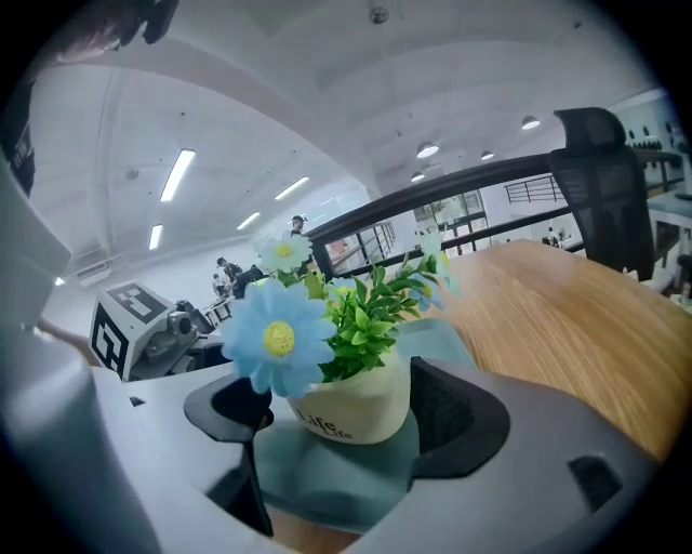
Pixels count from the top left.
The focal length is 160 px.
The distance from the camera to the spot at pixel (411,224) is 6.37 meters.
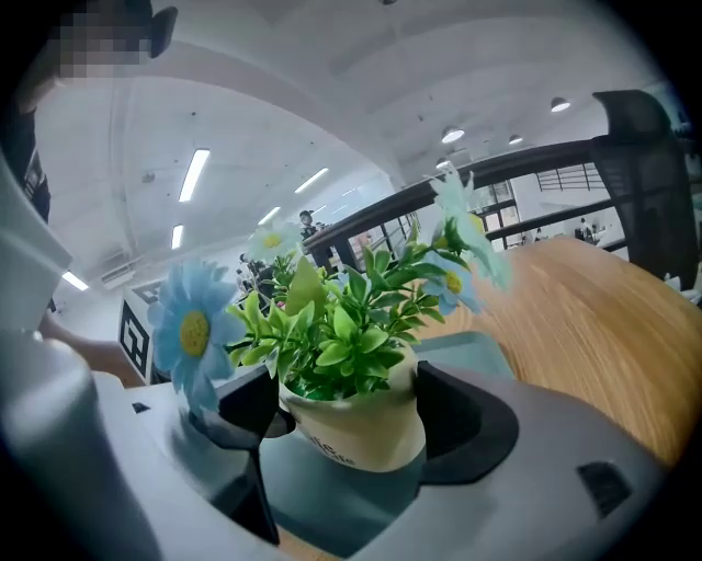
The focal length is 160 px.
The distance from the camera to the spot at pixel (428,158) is 4.70 meters.
